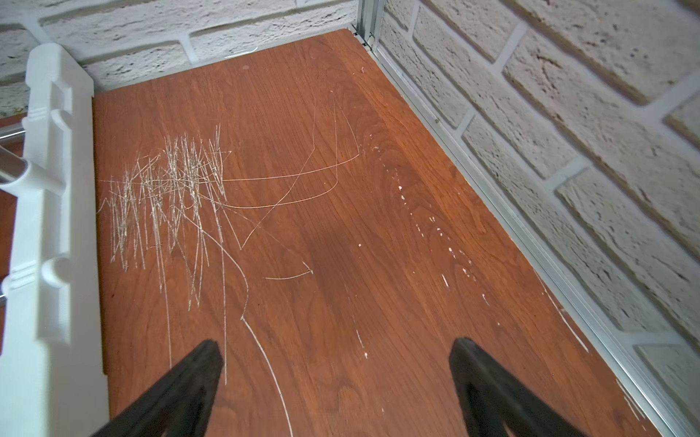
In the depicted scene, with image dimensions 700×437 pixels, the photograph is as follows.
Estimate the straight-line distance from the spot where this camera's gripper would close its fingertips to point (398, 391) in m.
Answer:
0.125

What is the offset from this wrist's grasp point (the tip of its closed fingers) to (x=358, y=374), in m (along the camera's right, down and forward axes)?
(0.016, 0.065, 0.094)

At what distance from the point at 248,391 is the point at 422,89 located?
36.4 centimetres

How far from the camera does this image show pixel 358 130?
0.300m

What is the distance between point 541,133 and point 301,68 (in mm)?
294

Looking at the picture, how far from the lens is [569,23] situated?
17.6 cm

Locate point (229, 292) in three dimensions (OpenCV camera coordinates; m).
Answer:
(-0.094, 0.063, 0.213)

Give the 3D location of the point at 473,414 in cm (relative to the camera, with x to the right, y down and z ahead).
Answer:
(4.2, 5.7, 7.5)

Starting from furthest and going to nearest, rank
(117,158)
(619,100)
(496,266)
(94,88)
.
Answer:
(94,88) > (117,158) > (496,266) > (619,100)

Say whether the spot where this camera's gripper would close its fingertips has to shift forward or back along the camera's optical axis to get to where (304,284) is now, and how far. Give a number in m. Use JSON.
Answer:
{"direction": "forward", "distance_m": 0.122}

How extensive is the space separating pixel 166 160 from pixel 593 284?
0.439 meters

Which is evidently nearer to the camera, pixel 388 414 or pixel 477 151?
pixel 388 414

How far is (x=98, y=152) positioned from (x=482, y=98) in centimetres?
42.1

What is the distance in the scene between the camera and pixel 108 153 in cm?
27.2

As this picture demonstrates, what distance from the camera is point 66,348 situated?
0.168 metres

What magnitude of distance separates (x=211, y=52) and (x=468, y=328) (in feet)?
1.486

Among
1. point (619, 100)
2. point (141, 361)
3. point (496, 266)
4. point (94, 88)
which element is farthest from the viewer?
point (94, 88)

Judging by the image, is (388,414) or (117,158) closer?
(388,414)

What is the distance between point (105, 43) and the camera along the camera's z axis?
302 mm

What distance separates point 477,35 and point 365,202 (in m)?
0.187

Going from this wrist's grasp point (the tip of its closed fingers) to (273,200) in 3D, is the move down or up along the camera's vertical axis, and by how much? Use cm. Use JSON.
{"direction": "up", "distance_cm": 6.4}

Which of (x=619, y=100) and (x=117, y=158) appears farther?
(x=117, y=158)

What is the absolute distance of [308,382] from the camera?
0.611ft

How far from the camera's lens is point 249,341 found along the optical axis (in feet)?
0.648

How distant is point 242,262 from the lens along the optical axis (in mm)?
224

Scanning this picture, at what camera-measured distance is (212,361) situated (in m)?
0.086

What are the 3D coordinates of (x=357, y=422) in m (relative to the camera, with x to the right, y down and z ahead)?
(0.014, 0.140, 0.177)
